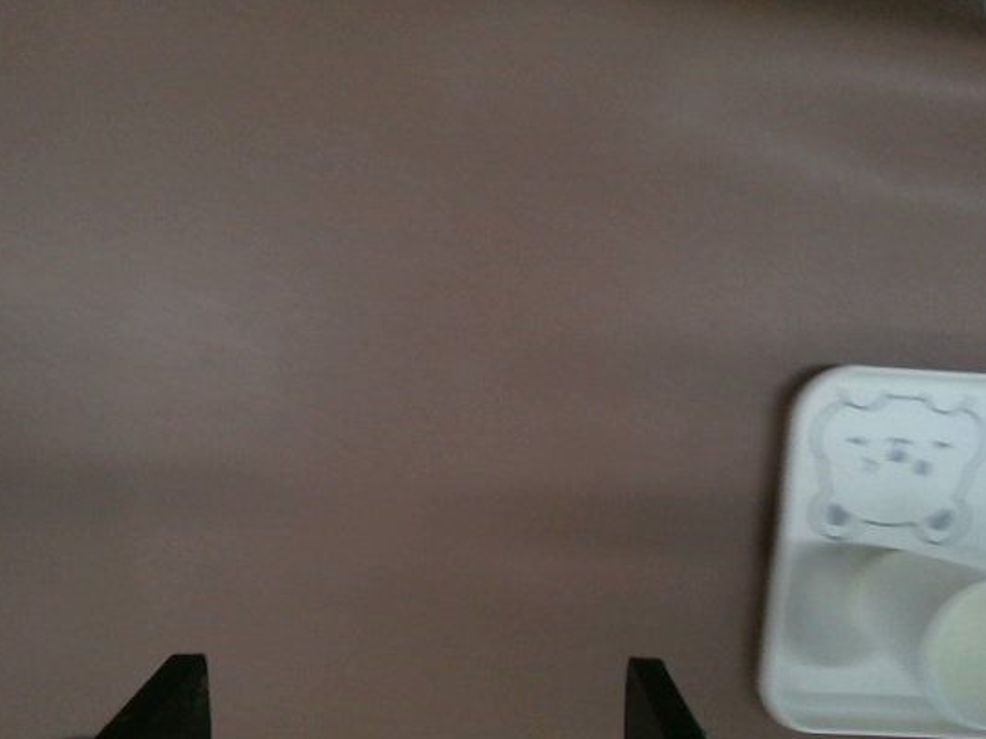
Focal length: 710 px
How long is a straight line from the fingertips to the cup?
~31.0 centimeters
